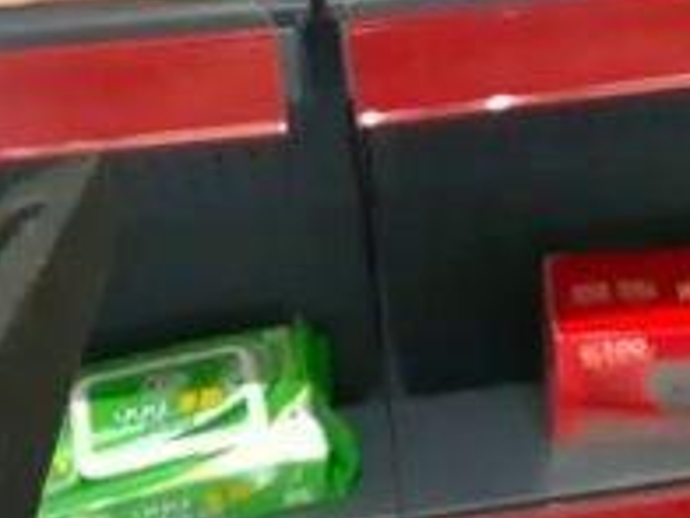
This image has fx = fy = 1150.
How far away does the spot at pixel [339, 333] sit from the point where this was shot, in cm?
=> 78.2
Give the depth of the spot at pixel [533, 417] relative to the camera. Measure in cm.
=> 73.5
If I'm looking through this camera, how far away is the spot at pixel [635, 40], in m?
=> 0.414
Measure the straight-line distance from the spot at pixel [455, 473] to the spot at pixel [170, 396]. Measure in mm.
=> 181
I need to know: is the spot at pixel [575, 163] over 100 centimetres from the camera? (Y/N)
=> N
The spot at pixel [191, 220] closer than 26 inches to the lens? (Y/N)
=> N
